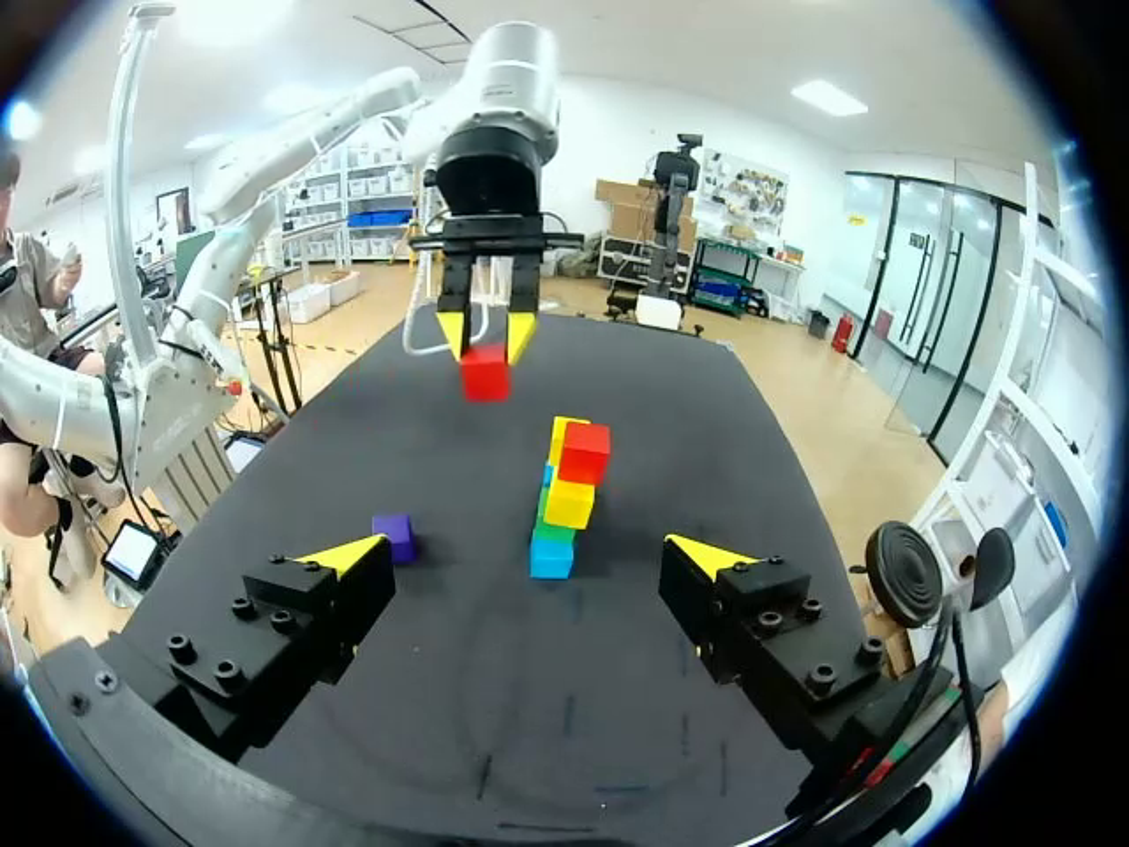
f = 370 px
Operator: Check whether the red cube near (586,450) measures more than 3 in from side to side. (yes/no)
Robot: No
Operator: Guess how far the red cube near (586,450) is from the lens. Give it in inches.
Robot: 9.3 in
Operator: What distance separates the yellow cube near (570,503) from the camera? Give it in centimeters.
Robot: 24.3 cm
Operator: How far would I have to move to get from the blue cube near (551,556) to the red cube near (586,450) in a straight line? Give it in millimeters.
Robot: 93 mm
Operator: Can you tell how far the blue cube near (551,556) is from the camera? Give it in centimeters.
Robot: 26.7 cm
